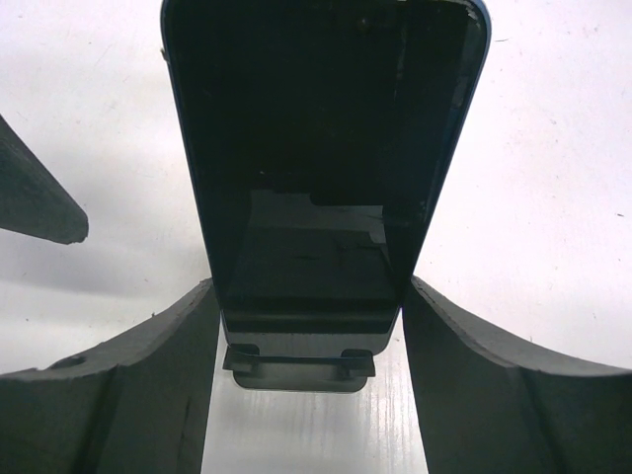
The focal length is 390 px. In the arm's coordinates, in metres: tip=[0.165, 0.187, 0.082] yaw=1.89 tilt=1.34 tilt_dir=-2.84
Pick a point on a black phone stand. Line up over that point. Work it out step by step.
Black phone stand: at (299, 363)
Going straight down, the gripper lands at: (313, 287)
Error right in the image ≈ -0.005 m
Error up in the image ≈ -0.022 m
Image right, in the arm's axes = (cos(yaw), sin(yaw)) = (cos(1.89), sin(1.89)) = (-0.314, 0.949)
Image up, in the arm's axes = (-sin(yaw), cos(yaw)) = (-0.949, -0.314)
Move = error right × image right + error up × image up = -0.005 × (-0.314, 0.949) + (-0.022) × (-0.949, -0.314) = (0.022, 0.002) m
New position = tip + move = (0.165, 0.187) + (0.022, 0.002) = (0.187, 0.189) m
Distance to move = √(0.022² + 0.002²) = 0.022 m
Already lined up (within 0.02 m)? 0.022 ≥ 0.02, so no
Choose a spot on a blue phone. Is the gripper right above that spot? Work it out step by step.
Blue phone: at (316, 148)
Going straight down, the gripper lands at: (313, 287)
Error right in the image ≈ -0.003 m
Error up in the image ≈ 0.017 m
Image right, in the arm's axes = (cos(yaw), sin(yaw)) = (cos(1.89), sin(1.89)) = (-0.314, 0.949)
Image up, in the arm's axes = (-sin(yaw), cos(yaw)) = (-0.949, -0.314)
Move = error right × image right + error up × image up = -0.003 × (-0.314, 0.949) + 0.017 × (-0.949, -0.314) = (-0.015, -0.008) m
New position = tip + move = (0.165, 0.187) + (-0.015, -0.008) = (0.150, 0.179) m
Distance to move = √((-0.015)² + (-0.008)²) = 0.017 m
Lined up (within 0.02 m)? 0.017 < 0.02, so yes
